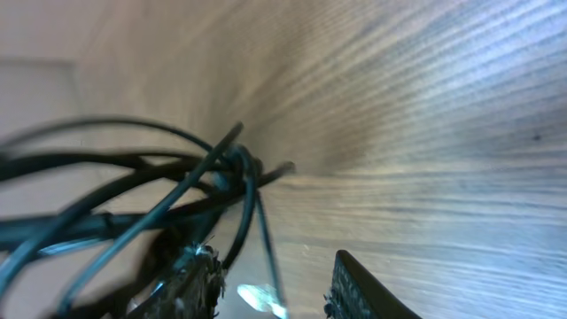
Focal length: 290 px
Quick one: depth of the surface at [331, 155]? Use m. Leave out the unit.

0.286

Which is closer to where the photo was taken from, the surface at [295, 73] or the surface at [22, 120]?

surface at [295, 73]

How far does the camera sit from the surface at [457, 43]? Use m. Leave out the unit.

0.199

